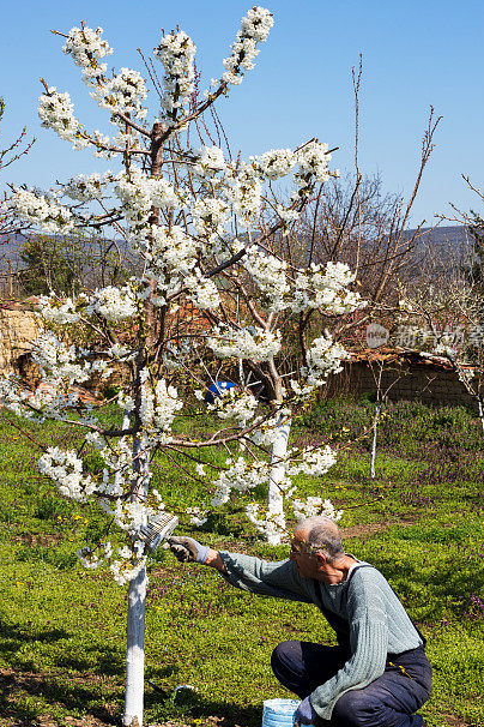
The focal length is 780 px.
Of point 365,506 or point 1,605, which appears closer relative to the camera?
point 1,605

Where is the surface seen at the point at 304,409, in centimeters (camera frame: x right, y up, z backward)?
(39, -28, -481)

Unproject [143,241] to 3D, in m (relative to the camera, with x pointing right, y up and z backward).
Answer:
(-0.53, 0.66, -4.15)

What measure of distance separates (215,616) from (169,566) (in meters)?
1.33

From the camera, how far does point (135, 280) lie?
418 cm

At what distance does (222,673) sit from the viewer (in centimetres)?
538

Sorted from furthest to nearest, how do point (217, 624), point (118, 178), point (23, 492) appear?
point (23, 492) > point (217, 624) > point (118, 178)

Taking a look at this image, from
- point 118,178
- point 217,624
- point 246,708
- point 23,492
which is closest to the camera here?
point 118,178

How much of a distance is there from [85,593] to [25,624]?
2.55 feet

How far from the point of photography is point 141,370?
4340mm

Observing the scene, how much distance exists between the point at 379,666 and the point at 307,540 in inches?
27.7

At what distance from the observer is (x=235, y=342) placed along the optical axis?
14.6ft

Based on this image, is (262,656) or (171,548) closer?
(171,548)

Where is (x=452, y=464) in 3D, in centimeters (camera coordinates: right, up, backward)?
(329, -158, -1226)

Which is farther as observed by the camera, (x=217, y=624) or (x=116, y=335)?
(x=217, y=624)

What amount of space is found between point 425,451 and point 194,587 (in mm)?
7231

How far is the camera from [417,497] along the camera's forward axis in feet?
34.8

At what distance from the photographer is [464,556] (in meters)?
7.50

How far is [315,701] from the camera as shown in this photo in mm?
3976

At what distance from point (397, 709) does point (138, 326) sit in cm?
241

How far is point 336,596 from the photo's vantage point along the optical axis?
4.21 m

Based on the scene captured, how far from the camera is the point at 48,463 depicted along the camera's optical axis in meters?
4.12

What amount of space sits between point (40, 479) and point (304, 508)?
6.62 metres
